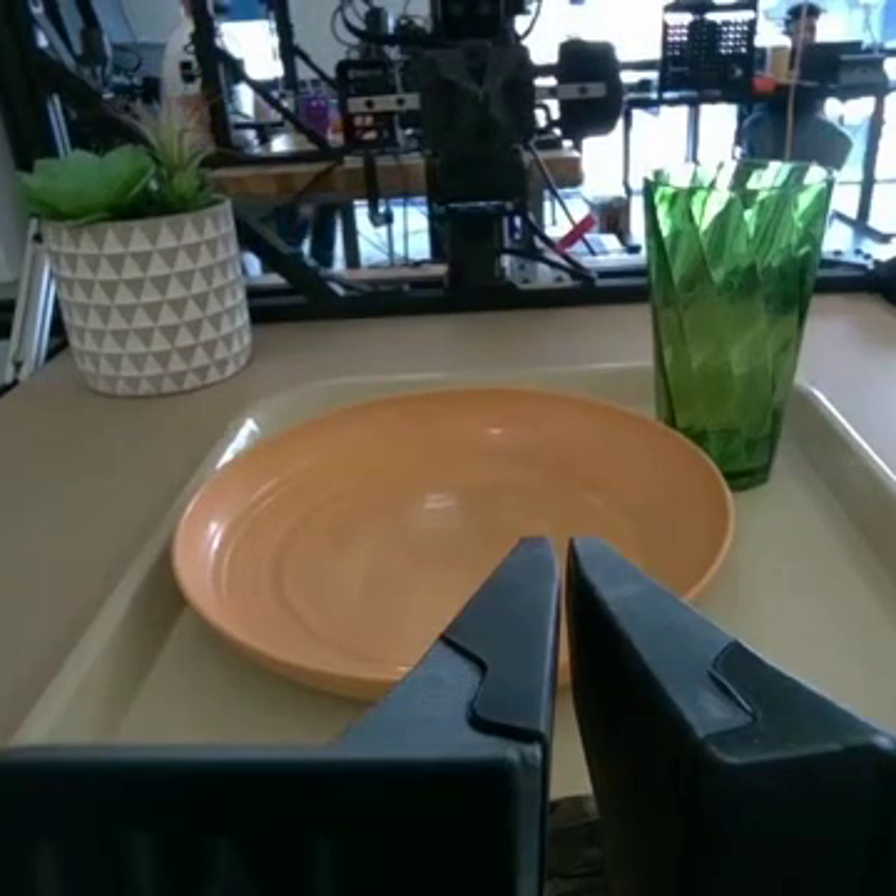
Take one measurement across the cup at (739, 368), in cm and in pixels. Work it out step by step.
True span ~ 16.7 cm
Opposite edges: (739, 163), (739, 489)
Span in pixels = 489 - 163 = 326 px
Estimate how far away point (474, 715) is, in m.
0.061
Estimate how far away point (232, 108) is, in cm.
187.8
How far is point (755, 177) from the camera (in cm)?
40.1
